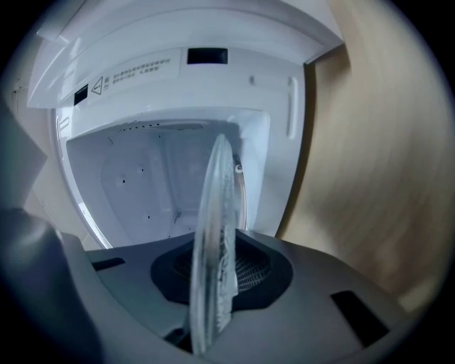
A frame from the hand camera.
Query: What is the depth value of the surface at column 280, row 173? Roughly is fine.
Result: 3 in.
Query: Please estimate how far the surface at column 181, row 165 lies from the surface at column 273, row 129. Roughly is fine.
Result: 11 in.
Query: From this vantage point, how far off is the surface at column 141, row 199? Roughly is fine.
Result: 8 in.
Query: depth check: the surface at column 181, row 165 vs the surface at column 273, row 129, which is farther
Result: The surface at column 181, row 165.
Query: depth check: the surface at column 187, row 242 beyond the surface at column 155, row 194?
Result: No.
